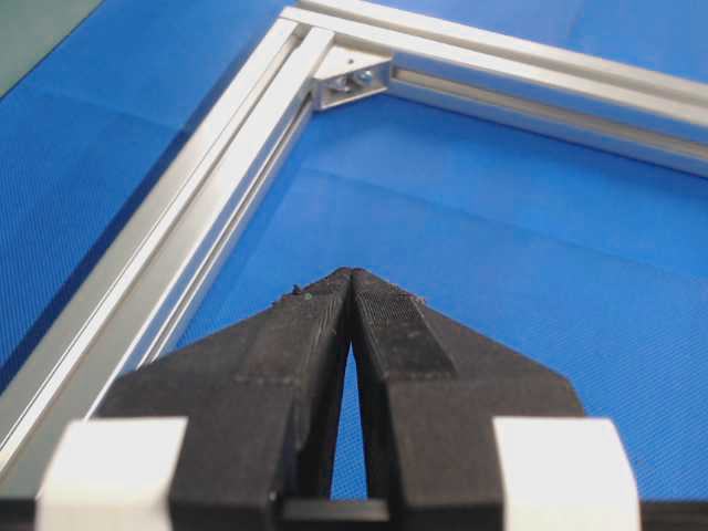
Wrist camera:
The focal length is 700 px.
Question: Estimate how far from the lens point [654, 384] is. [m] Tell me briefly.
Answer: About 0.223 m.

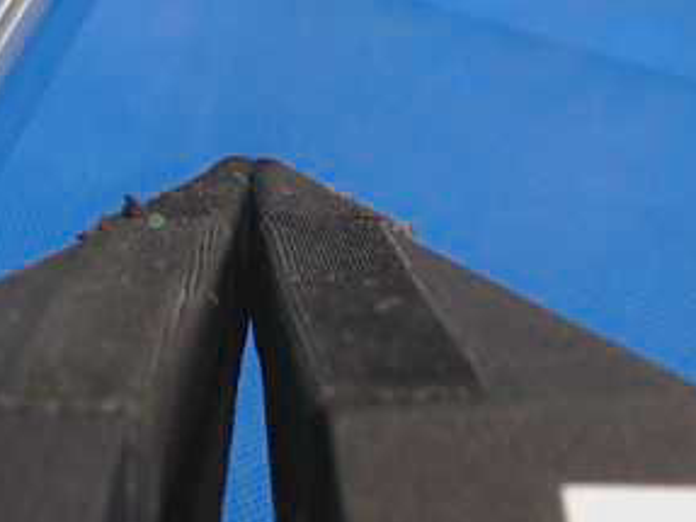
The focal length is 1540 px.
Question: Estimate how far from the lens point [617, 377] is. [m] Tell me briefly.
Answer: About 0.083 m.

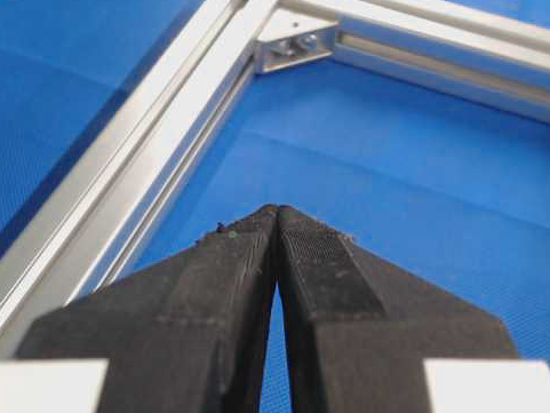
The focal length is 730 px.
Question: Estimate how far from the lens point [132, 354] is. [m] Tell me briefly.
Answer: About 0.071 m.

